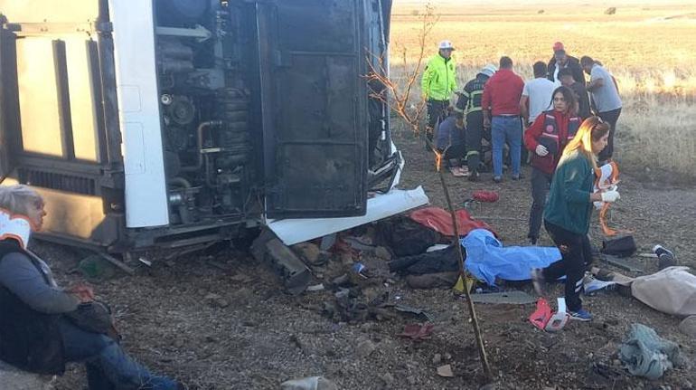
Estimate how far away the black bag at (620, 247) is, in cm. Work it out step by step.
Endpoints: (600, 249), (636, 245)
Real size ≈ 33.7 cm
Size in the image = √((636 - 600)² + (249 - 245)²) = 36 px
Focal length ≈ 720 px
Depth = focal length · real size / size in the image = 720 · 33.7 / 36 = 674.0 cm
